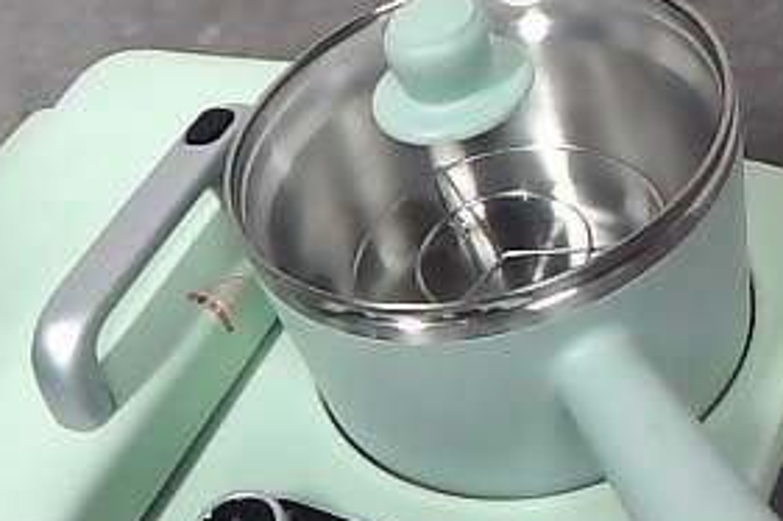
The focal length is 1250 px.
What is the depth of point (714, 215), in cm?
35.2
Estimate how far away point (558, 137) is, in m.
0.406
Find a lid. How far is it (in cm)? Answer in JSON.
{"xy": [494, 149], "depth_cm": 38.9}
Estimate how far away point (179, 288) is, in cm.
45.7
